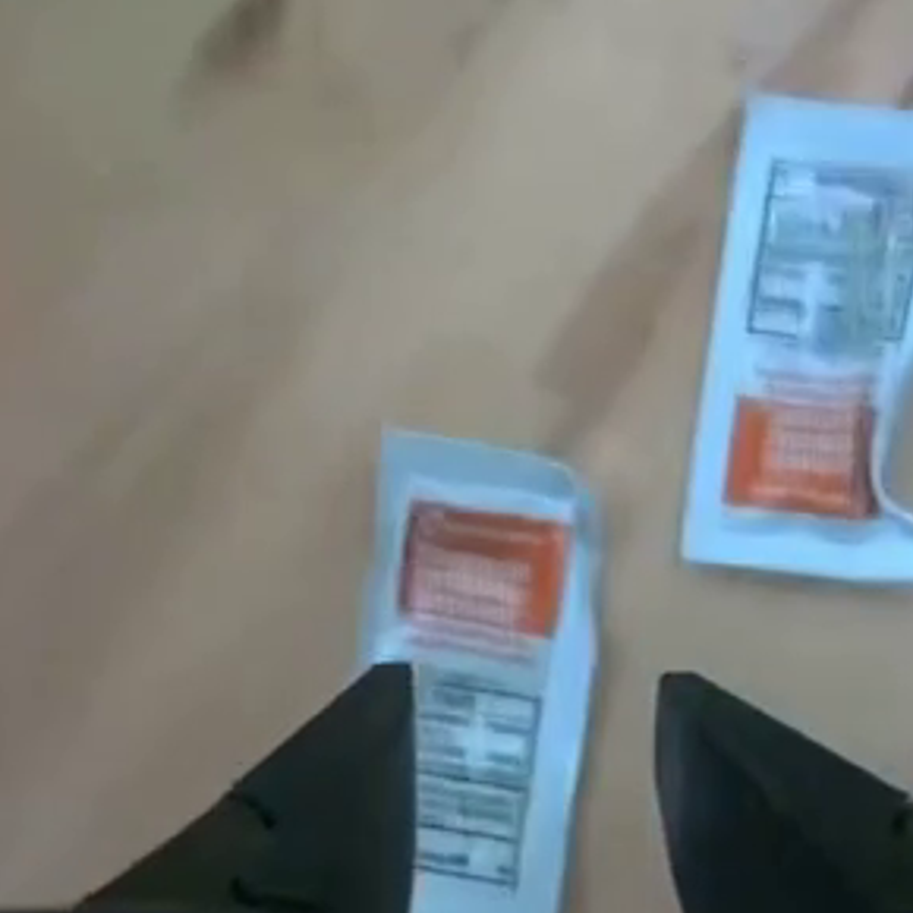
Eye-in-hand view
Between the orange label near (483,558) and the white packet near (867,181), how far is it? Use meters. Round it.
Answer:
Around 0.07 meters.
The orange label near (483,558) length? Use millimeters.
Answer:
Around 21 millimeters.
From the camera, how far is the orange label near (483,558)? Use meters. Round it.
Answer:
Around 0.14 meters.
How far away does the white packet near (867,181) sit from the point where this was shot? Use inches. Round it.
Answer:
Around 5 inches.
